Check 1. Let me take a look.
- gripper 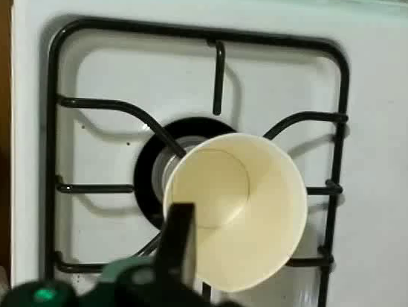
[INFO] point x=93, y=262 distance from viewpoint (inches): 17.3
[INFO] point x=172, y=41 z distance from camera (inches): 16.4
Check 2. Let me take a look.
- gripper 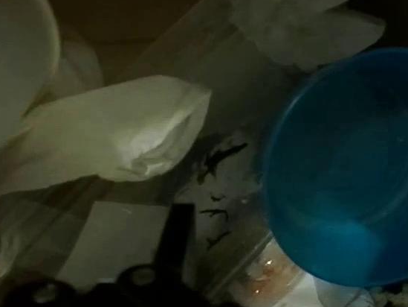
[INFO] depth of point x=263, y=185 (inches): 9.8
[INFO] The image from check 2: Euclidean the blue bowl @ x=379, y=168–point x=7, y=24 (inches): 8.3
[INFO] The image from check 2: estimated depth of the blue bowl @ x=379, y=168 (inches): 12.1
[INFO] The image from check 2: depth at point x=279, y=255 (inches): 12.6
